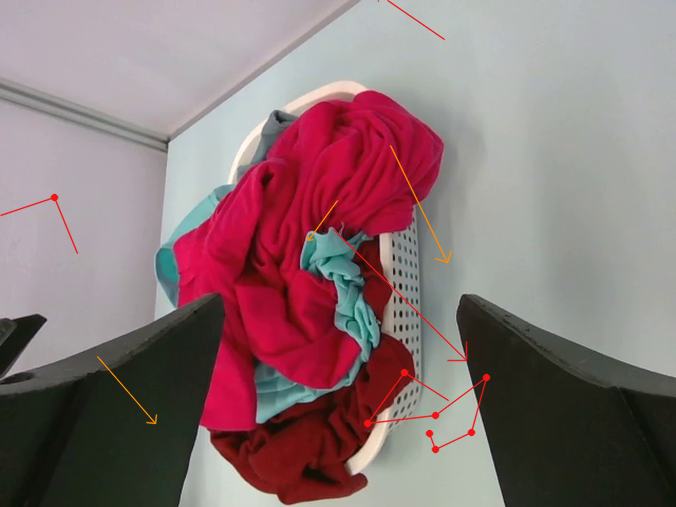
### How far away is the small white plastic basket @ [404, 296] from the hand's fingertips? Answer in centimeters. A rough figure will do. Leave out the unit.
21

